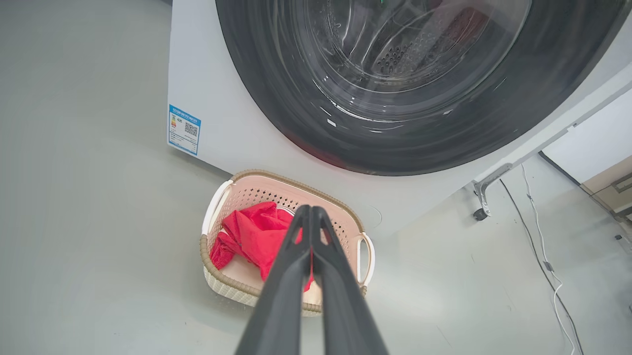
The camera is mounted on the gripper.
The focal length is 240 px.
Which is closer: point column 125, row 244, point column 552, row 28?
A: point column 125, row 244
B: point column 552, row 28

B

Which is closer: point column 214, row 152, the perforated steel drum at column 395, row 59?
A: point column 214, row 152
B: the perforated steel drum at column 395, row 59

B

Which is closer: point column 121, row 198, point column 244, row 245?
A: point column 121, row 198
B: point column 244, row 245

B

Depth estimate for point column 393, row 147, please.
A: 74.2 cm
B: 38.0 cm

B

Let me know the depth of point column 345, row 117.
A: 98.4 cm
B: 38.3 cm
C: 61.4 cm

B

